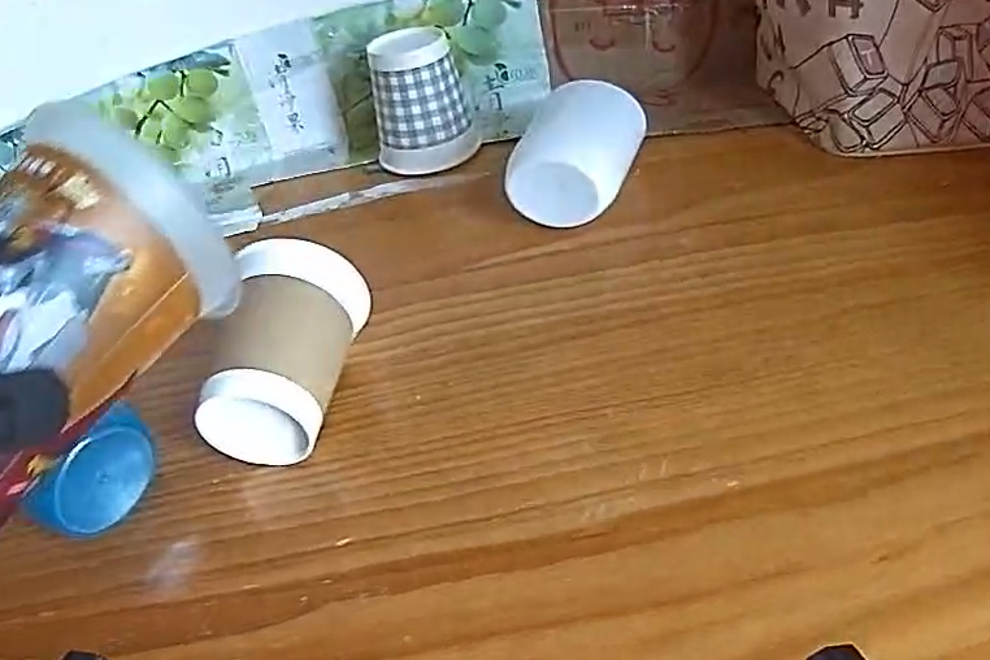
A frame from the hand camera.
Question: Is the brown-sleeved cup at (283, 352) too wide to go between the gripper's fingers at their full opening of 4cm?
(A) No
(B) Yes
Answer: (B)

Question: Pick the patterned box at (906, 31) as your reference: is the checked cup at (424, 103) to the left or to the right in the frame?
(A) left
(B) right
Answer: (A)

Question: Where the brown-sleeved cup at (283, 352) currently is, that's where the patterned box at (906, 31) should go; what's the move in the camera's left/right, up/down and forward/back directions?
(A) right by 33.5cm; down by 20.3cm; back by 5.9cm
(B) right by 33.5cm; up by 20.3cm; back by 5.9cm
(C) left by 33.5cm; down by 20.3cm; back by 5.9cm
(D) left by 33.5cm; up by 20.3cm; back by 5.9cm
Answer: (C)

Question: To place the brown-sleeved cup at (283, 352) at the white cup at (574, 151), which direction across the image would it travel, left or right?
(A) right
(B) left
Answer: (A)

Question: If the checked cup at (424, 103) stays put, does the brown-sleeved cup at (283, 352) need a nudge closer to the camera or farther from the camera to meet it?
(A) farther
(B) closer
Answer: (A)

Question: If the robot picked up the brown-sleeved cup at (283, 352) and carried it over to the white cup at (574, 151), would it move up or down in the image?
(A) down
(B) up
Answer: (B)

